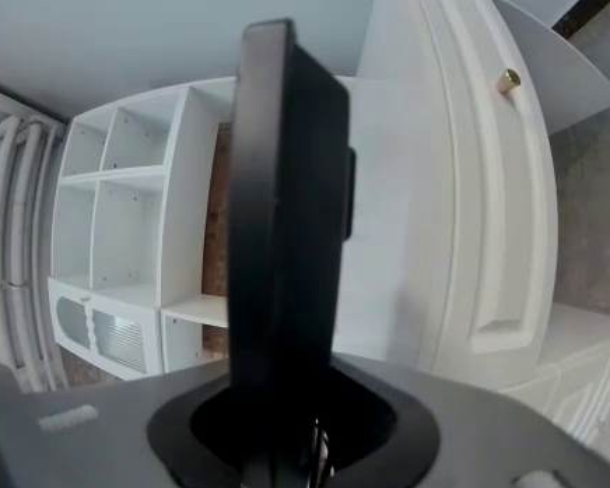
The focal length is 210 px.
the spot at pixel <235, 59> depth from viewpoint:
728 millimetres.
camera depth of the spot at pixel <472, 292>:
148 millimetres.
the spot at pixel <470, 244> depth estimate:
149 millimetres.
